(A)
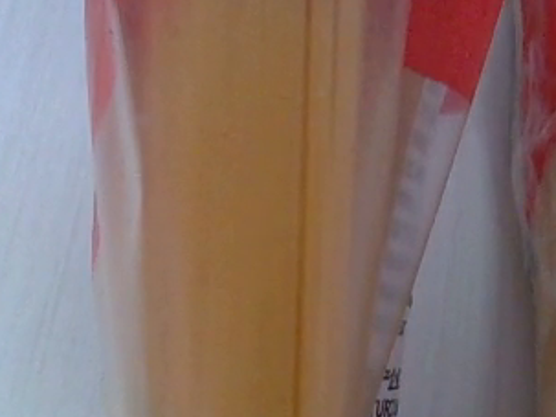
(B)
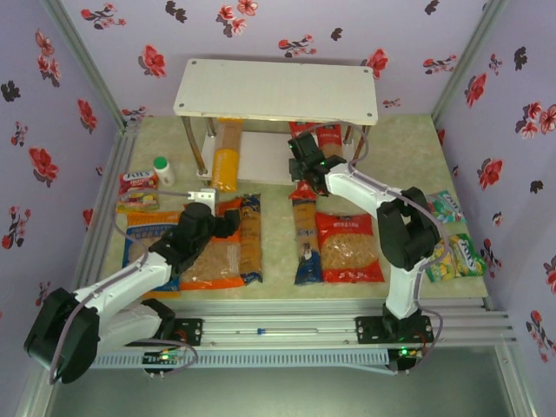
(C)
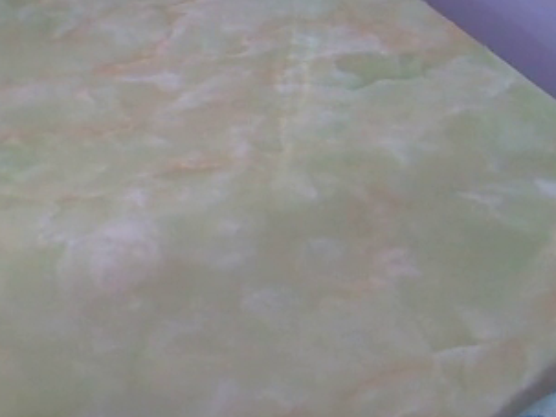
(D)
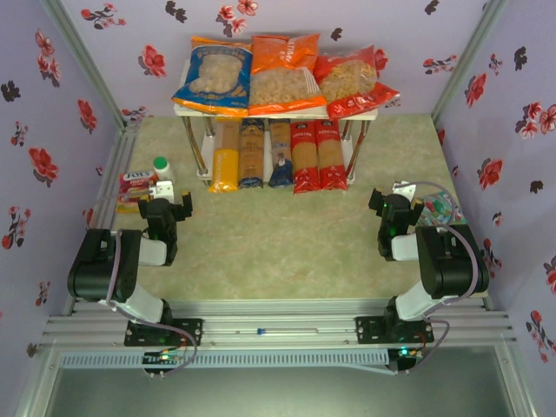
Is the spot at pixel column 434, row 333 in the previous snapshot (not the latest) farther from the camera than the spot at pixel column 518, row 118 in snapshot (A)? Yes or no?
yes
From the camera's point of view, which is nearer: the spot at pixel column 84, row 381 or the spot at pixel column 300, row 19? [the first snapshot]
spot at pixel column 300, row 19
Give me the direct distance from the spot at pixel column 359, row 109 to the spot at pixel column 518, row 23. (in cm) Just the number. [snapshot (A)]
12
